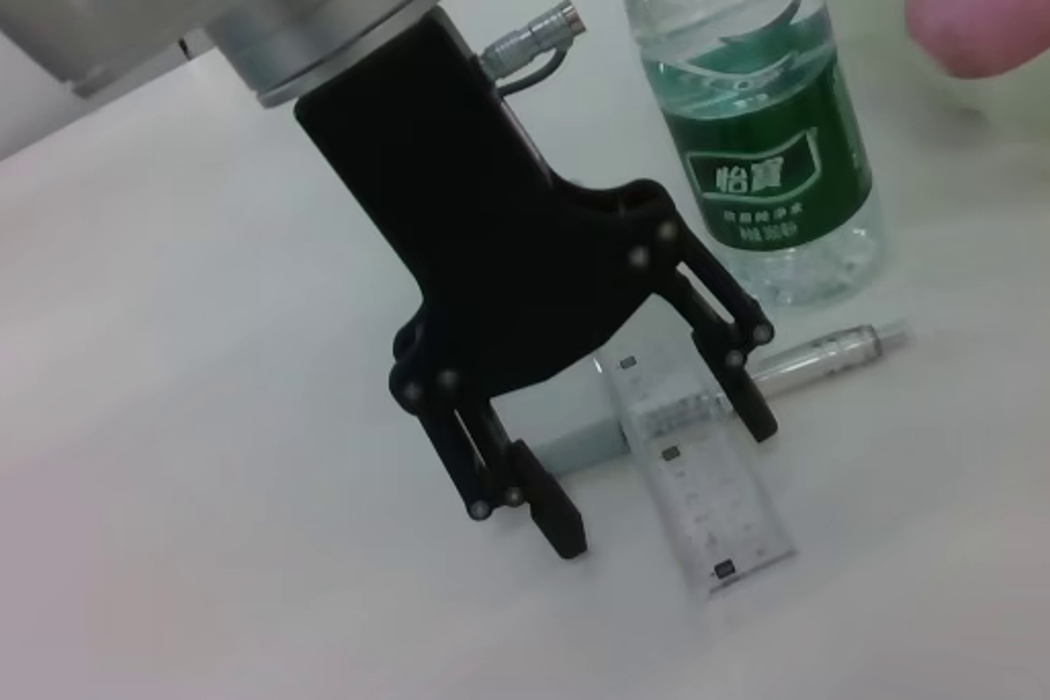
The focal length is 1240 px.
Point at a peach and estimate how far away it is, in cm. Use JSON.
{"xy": [995, 3], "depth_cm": 44.6}
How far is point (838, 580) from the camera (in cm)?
33.0
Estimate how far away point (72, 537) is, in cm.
45.5
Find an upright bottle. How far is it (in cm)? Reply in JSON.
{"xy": [750, 66], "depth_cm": 36.7}
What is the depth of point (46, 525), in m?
0.466
